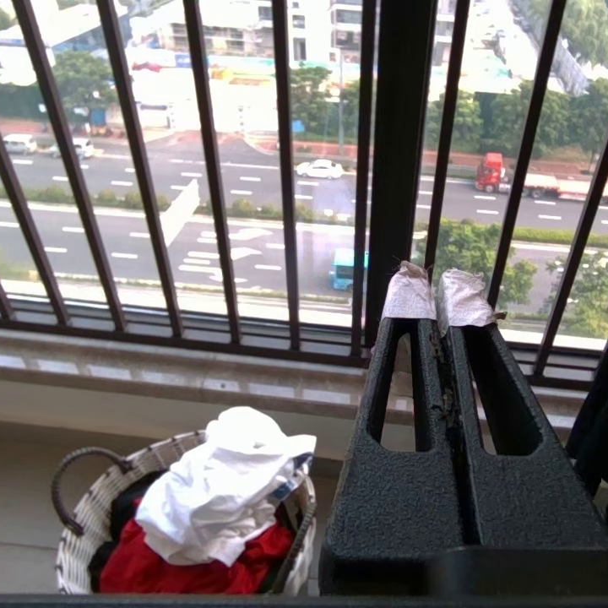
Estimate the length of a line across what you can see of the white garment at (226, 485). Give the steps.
Actual span ≈ 16.2 cm
Endpoints: (189, 451), (269, 526)
Apparent span = √((269 - 189)² + (526 - 451)²) = 110 px
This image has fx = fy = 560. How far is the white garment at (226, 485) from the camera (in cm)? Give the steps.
Depth = focal length × actual span / apparent span = 560 × 16.2 / 110 = 82.5 cm
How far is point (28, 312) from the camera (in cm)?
122.4
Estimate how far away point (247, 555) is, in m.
0.78
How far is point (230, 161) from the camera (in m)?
0.95
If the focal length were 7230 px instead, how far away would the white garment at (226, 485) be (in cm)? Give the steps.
Depth = focal length × actual span / apparent span = 7230 × 16.2 / 110 = 1064.8 cm
